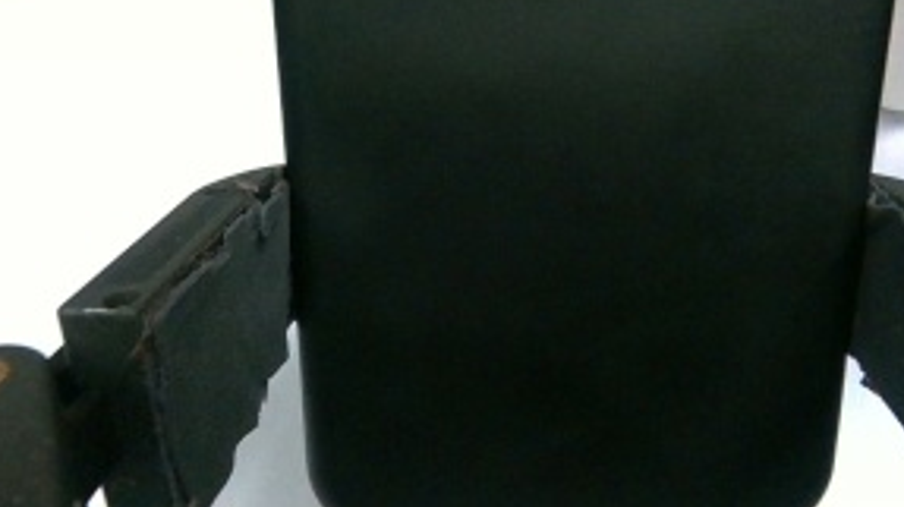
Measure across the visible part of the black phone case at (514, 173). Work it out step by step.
True size ~ 7.4 cm
Edges: (291, 173), (867, 173)
Size in the image = 867 - 291 = 576 px
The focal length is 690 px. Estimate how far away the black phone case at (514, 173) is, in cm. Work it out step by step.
Distance = focal length * true size / size in the image = 690 * 7.4 / 576 = 8.9 cm
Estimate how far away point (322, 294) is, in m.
0.09
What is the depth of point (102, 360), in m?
0.06
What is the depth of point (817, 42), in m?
0.08
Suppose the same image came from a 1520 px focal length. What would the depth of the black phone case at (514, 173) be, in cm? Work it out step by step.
Distance = focal length * true size / size in the image = 1520 * 7.4 / 576 = 19.5 cm
